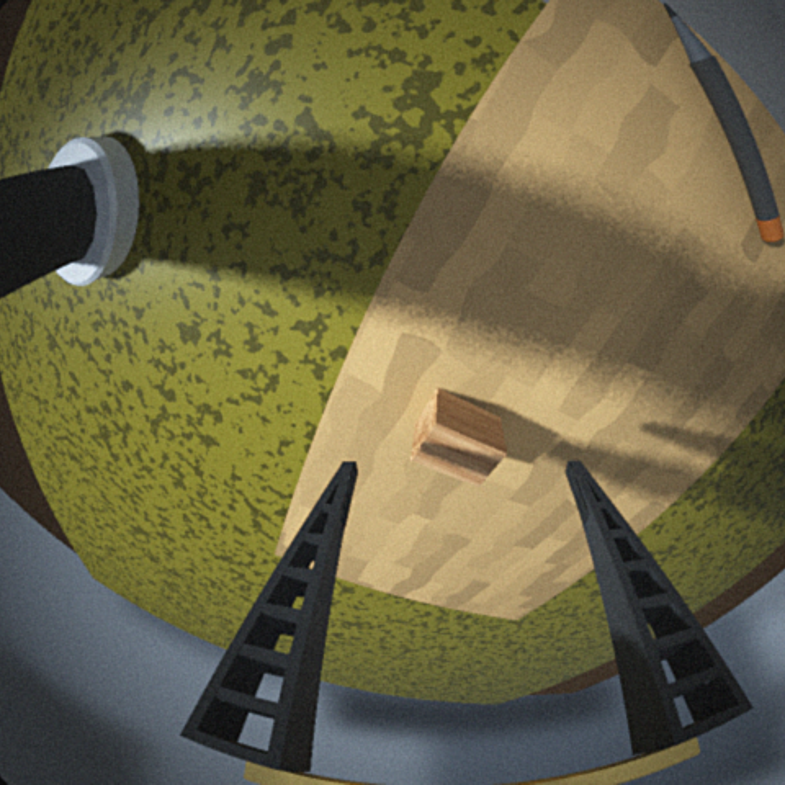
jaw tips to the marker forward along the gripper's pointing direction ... 0.04 meters
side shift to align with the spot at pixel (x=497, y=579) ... right by 0.04 meters
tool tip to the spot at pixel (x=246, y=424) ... 0.15 meters
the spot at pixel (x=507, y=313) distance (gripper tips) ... 0.08 meters
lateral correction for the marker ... right
